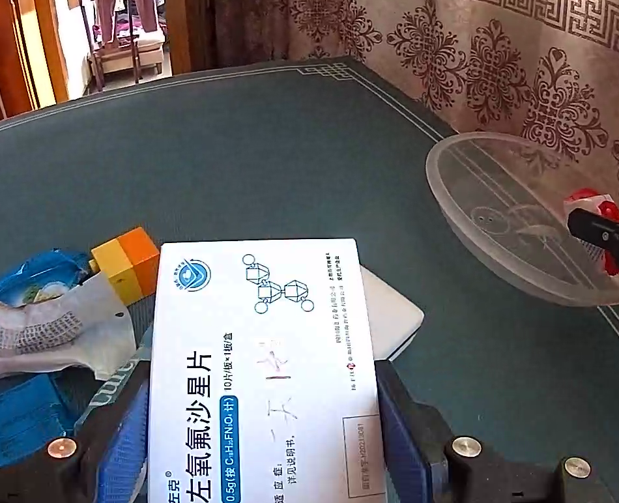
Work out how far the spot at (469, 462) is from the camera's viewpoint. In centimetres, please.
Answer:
The spot at (469, 462) sits about 7.1 centimetres away.
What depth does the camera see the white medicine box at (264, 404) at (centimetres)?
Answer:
Looks like 9.7 centimetres.
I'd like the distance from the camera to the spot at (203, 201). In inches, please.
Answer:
Roughly 12.7 inches.
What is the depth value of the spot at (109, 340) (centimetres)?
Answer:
Roughly 20.4 centimetres.
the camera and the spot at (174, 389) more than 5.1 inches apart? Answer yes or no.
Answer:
No
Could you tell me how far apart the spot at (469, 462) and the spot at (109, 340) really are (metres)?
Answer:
Looks like 0.199 metres.
